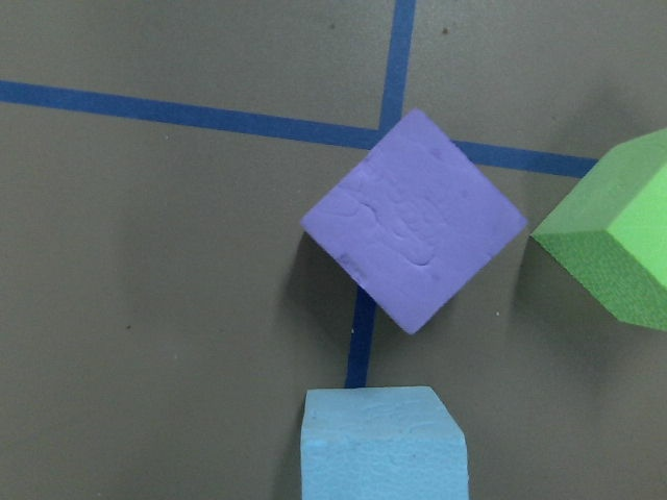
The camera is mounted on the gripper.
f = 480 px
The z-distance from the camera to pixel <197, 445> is 230 millimetres.
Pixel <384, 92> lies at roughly 232 millimetres from the camera.
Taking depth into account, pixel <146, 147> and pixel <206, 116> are 32 millimetres apart.
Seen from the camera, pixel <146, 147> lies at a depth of 229 millimetres.
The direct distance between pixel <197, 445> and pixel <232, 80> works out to 175 millimetres.
